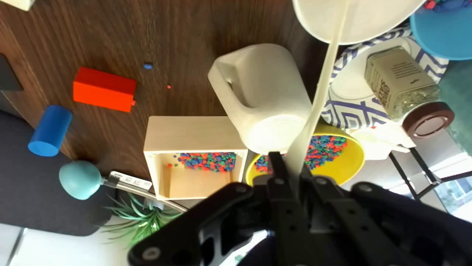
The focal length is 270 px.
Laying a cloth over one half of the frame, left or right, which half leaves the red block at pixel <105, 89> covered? Left.
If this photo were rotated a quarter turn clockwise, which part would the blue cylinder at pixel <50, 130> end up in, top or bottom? Top.
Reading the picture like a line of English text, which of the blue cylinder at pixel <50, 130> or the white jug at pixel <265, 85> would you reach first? The blue cylinder.
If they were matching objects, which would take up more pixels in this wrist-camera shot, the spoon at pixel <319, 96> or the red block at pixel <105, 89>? The spoon.
